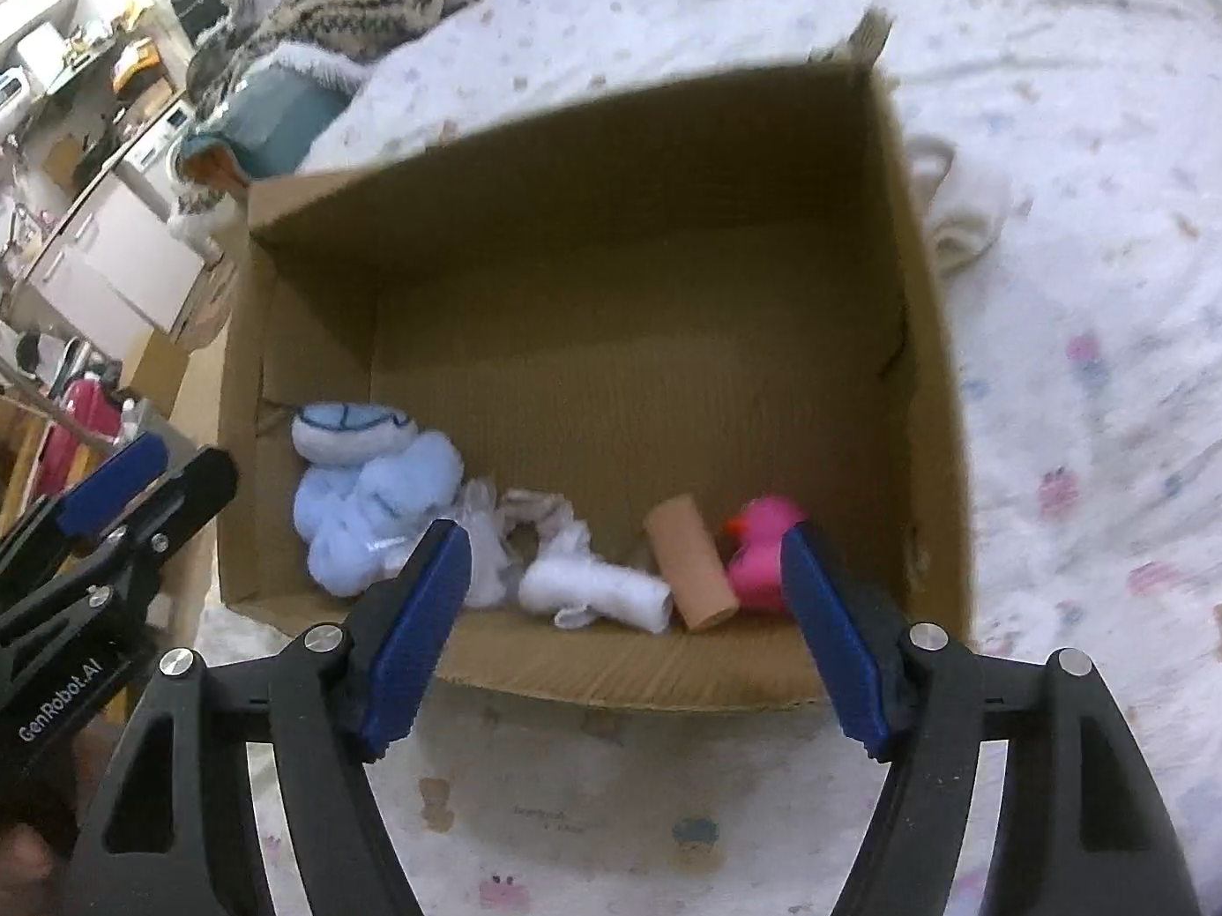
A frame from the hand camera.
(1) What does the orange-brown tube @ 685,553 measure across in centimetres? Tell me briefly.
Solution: Roughly 2 cm.
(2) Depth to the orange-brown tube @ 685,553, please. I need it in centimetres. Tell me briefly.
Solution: About 20 cm.
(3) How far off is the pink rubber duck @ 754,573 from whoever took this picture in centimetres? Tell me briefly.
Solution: That's 18 cm.
